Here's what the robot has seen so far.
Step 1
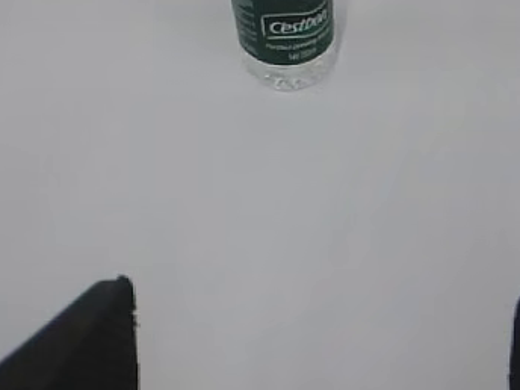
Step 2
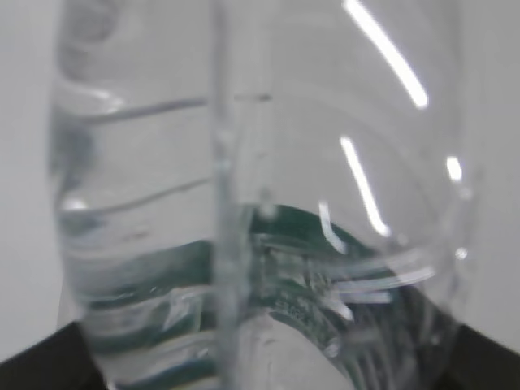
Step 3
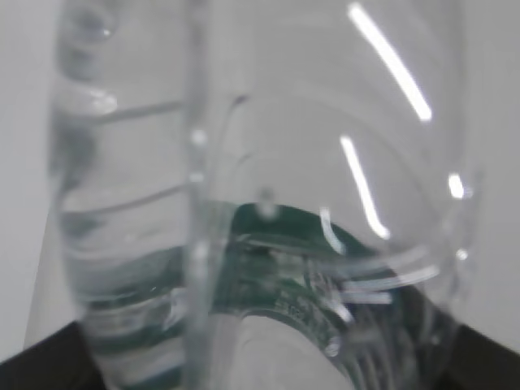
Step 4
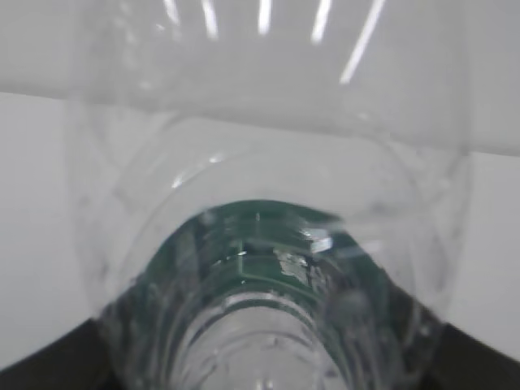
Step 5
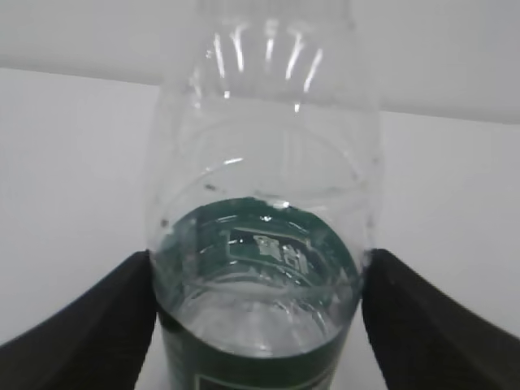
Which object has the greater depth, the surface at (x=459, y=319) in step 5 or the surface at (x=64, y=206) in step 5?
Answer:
The surface at (x=64, y=206) in step 5
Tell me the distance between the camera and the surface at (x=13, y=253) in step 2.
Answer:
14.1 in
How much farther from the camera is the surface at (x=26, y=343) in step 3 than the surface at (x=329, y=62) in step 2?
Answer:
2.2 in
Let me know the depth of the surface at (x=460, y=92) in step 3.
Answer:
14.1 in
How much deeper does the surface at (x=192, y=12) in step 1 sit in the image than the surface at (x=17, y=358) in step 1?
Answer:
15.9 in
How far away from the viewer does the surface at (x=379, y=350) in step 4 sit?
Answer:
3.3 in
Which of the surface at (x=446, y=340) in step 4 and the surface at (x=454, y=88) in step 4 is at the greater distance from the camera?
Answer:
The surface at (x=454, y=88) in step 4
